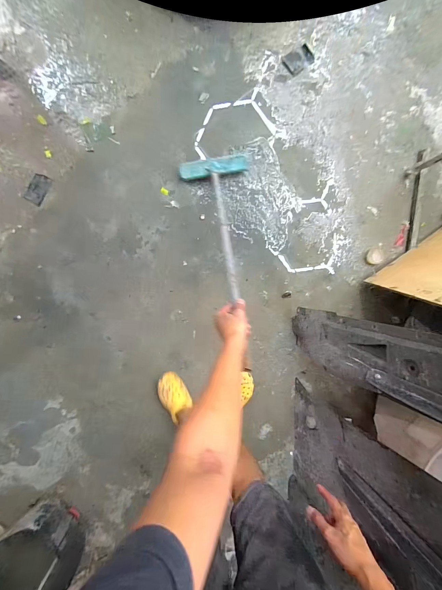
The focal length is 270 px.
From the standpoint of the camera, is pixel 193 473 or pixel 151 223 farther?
pixel 151 223

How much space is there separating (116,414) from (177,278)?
612 millimetres

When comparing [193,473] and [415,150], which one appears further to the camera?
[415,150]

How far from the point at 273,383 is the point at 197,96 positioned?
1139mm

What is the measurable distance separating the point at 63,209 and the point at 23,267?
0.284m

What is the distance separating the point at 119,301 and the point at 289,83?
1046 mm

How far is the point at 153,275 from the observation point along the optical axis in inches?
42.82

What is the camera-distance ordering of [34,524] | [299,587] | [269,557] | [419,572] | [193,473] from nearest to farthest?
[193,473] < [299,587] < [269,557] < [419,572] < [34,524]

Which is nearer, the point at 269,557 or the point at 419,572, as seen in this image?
the point at 269,557

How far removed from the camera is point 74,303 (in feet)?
3.575

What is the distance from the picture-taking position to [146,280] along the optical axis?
1090 millimetres

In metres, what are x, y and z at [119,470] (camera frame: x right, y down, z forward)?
(-0.421, 0.726, 1.134)

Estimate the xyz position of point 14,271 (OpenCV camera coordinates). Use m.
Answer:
(-0.822, -0.093, 1.086)

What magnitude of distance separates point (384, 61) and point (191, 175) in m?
0.808

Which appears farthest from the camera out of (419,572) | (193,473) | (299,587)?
(419,572)

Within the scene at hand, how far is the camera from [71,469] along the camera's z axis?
3.742 ft

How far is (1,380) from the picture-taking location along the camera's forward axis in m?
1.138

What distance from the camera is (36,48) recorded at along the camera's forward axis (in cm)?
101.1

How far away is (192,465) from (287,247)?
0.886 metres

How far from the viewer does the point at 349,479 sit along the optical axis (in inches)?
32.85

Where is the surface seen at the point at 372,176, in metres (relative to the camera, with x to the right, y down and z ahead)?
(0.573, -0.449, 1.033)

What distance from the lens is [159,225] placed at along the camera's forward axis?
3.500ft

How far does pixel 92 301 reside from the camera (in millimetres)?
1091
